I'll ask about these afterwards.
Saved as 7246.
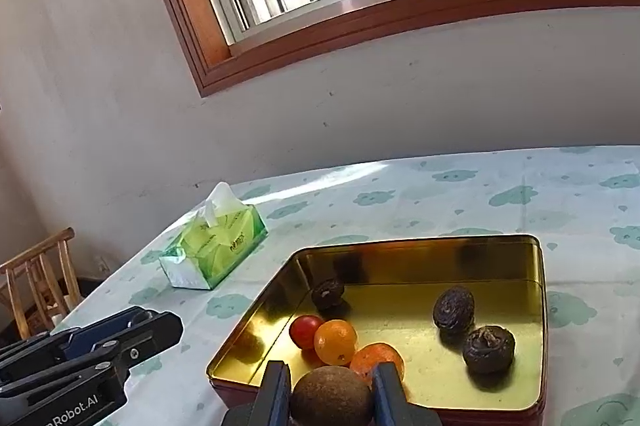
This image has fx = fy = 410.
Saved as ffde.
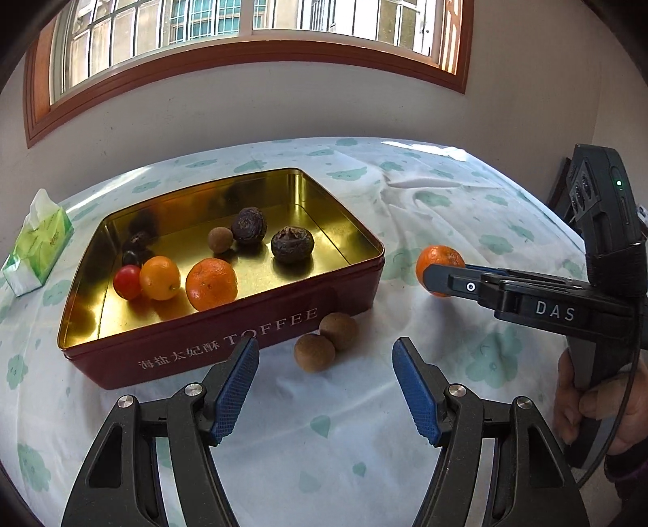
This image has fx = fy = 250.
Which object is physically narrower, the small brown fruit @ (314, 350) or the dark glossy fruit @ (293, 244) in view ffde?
The small brown fruit
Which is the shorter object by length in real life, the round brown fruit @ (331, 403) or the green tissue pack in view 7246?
The round brown fruit
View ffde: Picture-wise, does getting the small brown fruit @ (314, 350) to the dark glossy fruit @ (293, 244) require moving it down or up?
Up
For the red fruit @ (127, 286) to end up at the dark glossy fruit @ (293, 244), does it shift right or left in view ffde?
Right
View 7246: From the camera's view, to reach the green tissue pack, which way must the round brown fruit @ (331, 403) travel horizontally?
Left
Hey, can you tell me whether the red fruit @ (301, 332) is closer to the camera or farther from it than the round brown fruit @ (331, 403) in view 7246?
Farther
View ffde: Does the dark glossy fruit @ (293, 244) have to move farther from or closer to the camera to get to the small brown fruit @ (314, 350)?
Closer
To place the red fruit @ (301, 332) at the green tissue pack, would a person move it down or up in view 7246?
Up
